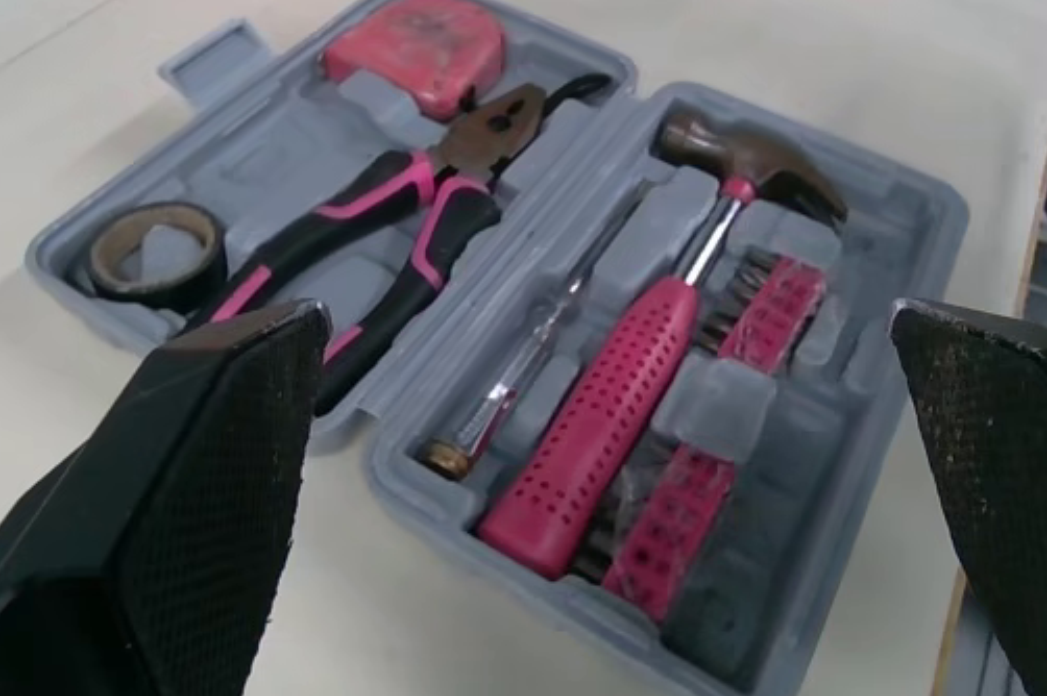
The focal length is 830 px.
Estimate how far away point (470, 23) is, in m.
0.337
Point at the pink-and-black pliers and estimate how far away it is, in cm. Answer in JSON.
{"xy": [443, 180], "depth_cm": 29.5}
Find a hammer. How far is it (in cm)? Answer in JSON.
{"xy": [541, 515], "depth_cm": 21.3}
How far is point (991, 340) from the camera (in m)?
0.084
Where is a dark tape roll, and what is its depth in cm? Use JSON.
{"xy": [184, 290], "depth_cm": 25.5}
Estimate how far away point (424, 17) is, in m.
0.337
